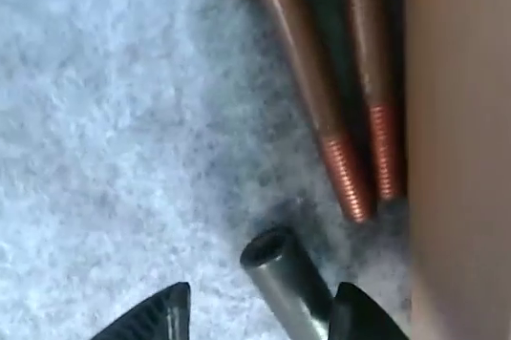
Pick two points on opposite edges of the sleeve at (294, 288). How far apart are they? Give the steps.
Physical span ~ 1.7 cm
Endpoints: (269, 306), (318, 272)
Span in the image = sqrt((318 - 269)**2 + (306 - 272)**2) = 60 px
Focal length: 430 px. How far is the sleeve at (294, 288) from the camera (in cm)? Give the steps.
Depth = focal length * physical span / span in the image = 430 * 1.7 / 60 = 12.2 cm
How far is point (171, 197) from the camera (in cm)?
12.7
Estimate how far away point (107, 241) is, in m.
0.135
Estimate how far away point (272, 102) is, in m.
0.113
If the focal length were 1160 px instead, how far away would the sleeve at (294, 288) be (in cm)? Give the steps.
Depth = focal length * physical span / span in the image = 1160 * 1.7 / 60 = 32.9 cm
